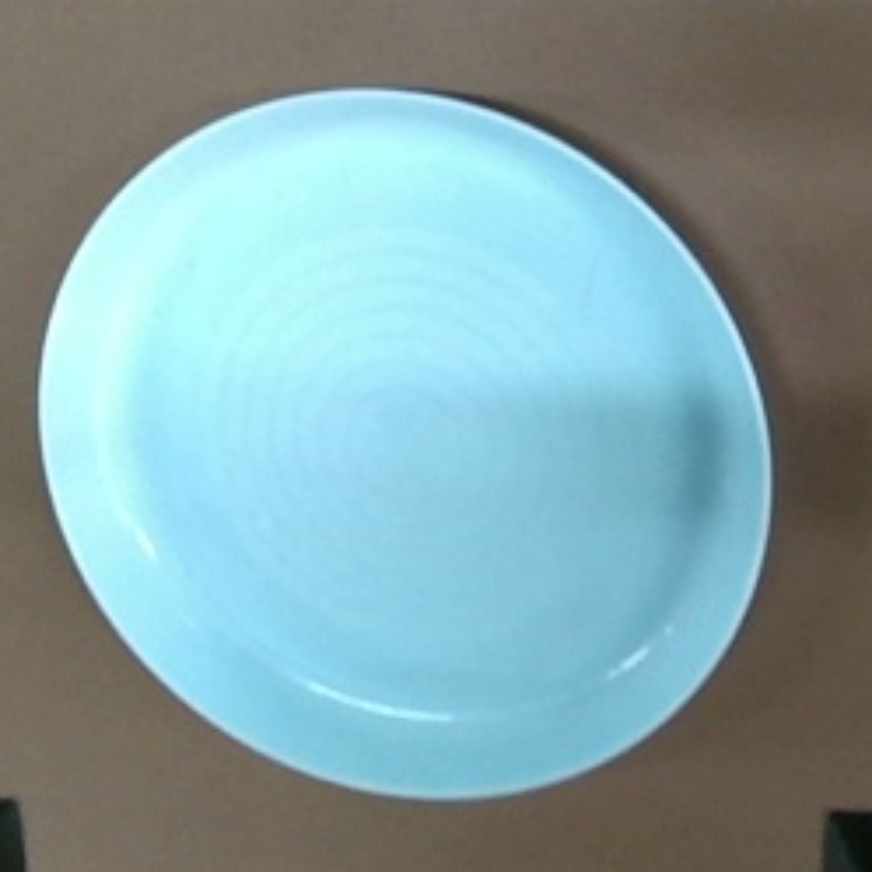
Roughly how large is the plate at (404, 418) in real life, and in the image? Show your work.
Physical size ≈ 18.6 cm
Edges: (43, 444), (768, 444)
Apparent size = 768 − 43 = 725 px
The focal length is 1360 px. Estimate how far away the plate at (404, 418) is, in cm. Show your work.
Distance = focal length × physical size ÷ apparent size = 1360 × 18.6 ÷ 725 = 34.9 cm
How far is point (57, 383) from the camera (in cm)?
34.8
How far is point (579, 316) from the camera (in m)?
0.32
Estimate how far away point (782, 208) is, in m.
0.31
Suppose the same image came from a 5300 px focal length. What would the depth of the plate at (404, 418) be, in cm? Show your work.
Distance = focal length × physical size ÷ apparent size = 5300 × 18.6 ÷ 725 = 136.0 cm
